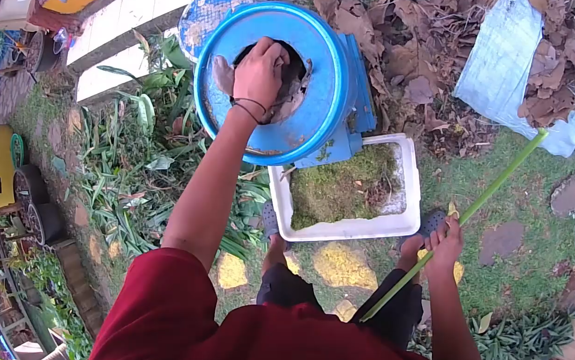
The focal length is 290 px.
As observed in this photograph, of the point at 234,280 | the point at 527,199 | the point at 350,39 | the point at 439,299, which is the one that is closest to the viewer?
the point at 439,299

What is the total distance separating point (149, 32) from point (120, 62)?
1.060ft

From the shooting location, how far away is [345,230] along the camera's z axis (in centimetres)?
124.8

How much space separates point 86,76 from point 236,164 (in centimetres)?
194.8

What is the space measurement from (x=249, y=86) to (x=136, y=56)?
1393 millimetres

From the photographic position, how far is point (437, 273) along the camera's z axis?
0.487 m

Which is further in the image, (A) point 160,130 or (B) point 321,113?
(A) point 160,130

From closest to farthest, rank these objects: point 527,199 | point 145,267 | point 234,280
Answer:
1. point 145,267
2. point 527,199
3. point 234,280

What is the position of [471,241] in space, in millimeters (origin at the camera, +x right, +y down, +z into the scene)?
(902, 324, 1176)

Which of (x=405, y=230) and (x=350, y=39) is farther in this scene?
(x=405, y=230)

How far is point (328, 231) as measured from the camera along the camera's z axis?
1.288 metres

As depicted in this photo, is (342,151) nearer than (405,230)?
Yes

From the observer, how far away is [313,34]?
444 mm

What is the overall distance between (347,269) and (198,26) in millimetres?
1316

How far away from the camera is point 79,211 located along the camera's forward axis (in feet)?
6.788

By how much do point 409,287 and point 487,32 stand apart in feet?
2.770

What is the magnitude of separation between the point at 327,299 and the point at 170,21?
68.85 inches

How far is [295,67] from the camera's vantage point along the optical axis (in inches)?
20.60

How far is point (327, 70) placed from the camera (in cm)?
46.0

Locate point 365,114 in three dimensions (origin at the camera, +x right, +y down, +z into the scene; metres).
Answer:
(0.235, -0.199, 0.832)

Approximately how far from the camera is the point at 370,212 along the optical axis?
1.302m

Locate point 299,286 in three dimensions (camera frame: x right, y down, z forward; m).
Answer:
(0.038, 0.370, 0.947)

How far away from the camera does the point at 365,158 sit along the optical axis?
1159 mm
